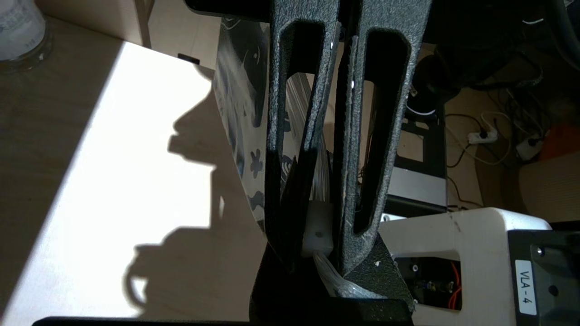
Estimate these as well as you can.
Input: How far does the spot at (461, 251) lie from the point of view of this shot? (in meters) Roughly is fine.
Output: 0.29 meters from the camera.
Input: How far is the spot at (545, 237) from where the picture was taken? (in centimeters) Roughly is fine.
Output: Estimated at 23 centimeters.
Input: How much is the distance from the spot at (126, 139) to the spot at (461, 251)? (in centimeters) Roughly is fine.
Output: About 34 centimeters, straight-line.
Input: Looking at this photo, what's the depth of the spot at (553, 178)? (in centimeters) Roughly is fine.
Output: Depth: 123 centimeters.
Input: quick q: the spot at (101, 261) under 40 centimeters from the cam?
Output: Yes
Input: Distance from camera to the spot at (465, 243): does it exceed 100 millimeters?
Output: Yes
